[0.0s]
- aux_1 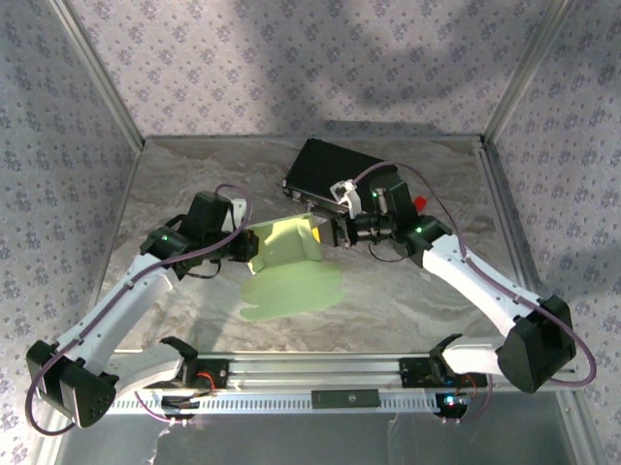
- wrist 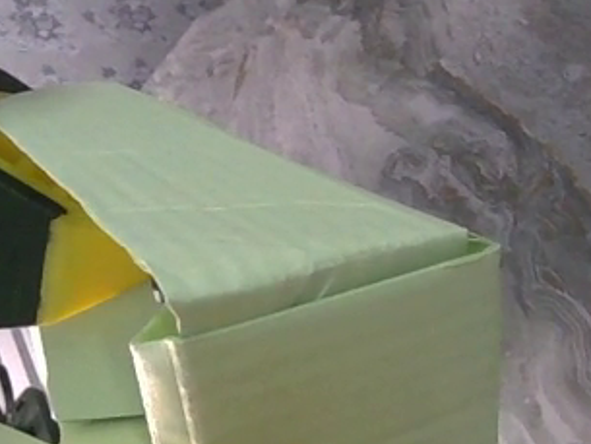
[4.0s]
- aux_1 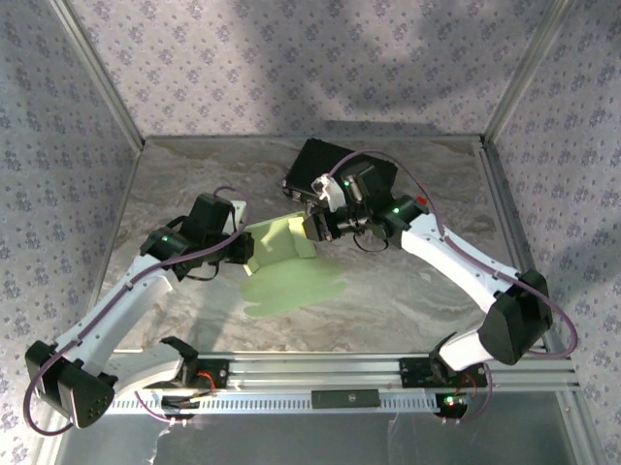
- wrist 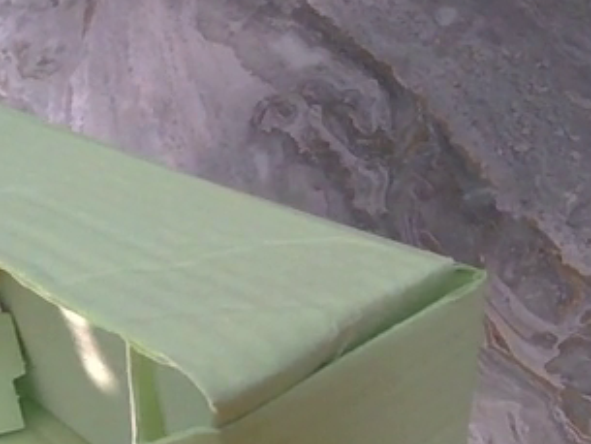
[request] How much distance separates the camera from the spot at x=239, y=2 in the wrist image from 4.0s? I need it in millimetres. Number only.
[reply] 452
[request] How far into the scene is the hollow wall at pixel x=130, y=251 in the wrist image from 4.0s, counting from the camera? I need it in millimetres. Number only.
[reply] 96
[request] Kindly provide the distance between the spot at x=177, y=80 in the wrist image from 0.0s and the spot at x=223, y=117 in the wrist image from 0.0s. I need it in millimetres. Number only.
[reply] 89
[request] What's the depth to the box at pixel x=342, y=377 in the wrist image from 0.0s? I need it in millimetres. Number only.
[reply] 86
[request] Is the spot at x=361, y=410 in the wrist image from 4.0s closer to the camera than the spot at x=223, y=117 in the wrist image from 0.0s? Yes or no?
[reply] Yes
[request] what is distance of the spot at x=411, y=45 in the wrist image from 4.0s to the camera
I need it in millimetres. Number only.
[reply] 381
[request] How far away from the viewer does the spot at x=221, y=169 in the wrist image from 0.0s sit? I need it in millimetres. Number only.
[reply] 122
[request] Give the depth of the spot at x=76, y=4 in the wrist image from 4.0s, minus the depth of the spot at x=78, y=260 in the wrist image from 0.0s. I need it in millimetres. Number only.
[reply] 337
